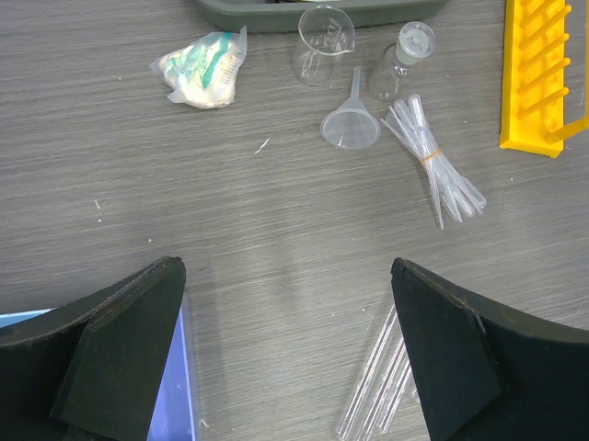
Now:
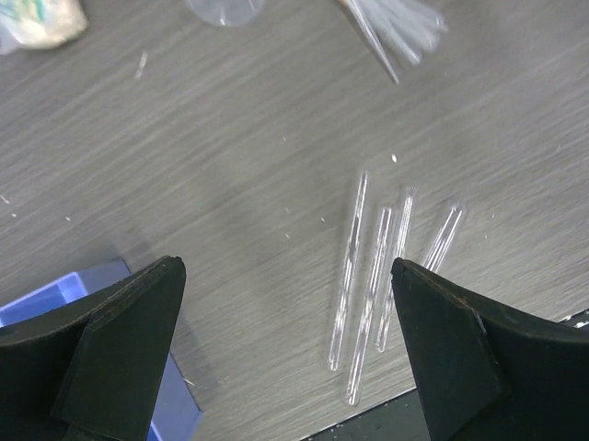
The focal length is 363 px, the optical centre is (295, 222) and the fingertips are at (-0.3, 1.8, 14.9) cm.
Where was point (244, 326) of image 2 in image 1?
[273, 382]
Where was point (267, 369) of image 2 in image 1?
[280, 427]
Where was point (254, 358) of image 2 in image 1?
[272, 414]
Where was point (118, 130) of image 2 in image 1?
[224, 185]
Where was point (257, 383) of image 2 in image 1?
[266, 438]
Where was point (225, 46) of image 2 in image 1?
[330, 158]
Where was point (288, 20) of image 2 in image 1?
[379, 158]
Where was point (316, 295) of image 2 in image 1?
[341, 370]
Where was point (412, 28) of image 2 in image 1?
[463, 198]
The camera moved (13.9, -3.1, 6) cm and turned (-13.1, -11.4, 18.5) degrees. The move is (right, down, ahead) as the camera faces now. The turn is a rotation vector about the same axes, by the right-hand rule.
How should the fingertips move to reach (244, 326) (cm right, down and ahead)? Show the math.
In image 1: (273, 382)
Lens distortion: small
Without the rotation = (273, 382) rotated by (13.1, 11.4, -18.5) degrees = (380, 281)
Shift in x = 380 - 244 = 136 px
Pixels from centre = 380 - 295 = 85 px
Depth = (focal length * move right - pixels from centre * move ahead) / shift = (363 * 13.9 - 85 * 6) / 136 = (5045.7 - 510) / 136 = 4535.7 / 136 = 33.4 cm
Right of the camera = (x - centre x) * depth / focal length = (244 - 295) * 33.4 / 363 = -4.7 cm
Down from the camera = (y - centre y) * depth / focal length = (326 - 222) * 33.4 / 363 = 9.6 cm
From the fingertips = (right, down, depth) - fingertips = (-4.7, 9.6, 33.4) - (-0.3, 1.8, 14.9) = (-4.4, 7.8, 18.5) cm
Would the fingertips close on that exact spot? no
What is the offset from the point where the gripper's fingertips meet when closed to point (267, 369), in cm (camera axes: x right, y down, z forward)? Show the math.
In image 1: (280, 427)
Lens distortion: small
Without the rotation = (280, 427) rotated by (13.1, 11.4, -18.5) degrees = (399, 317)
Shift in x = 399 - 267 = 132 px
Pixels from centre = 399 - 295 = 104 px
Depth = (focal length * move right - pixels from centre * move ahead) / shift = (363 * 13.9 - 104 * 6) / 132 = (5045.7 - 624) / 132 = 4421.7 / 132 = 33.5 cm
Right of the camera ≈ -2.6 cm
Down from the camera ≈ 13.8 cm
From the fingertips = (right, down, depth) - fingertips = (-2.6, 13.8, 33.5) - (-0.3, 1.8, 14.9) = (-2.3, 12.0, 18.6) cm
Would the fingertips close on that exact spot? no
